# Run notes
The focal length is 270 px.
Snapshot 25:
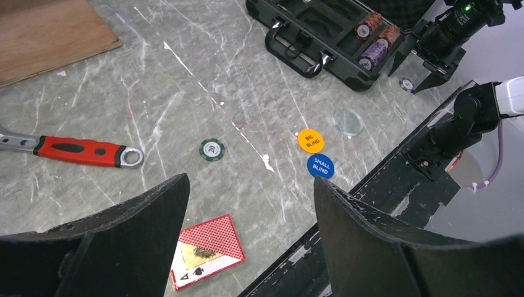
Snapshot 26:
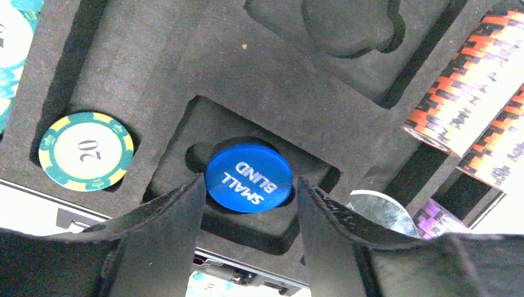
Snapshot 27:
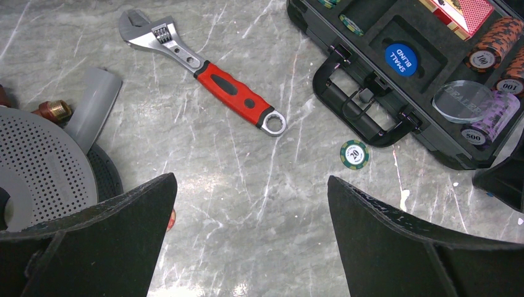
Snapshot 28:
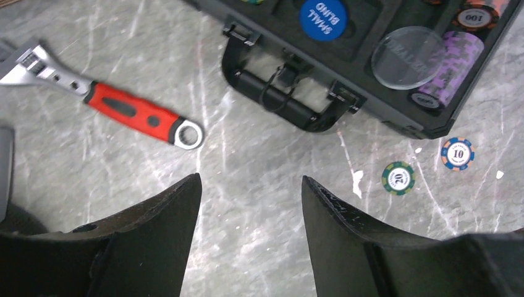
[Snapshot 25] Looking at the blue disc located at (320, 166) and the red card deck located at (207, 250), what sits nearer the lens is the red card deck.
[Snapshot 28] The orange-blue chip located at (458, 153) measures 4.1 centimetres across.
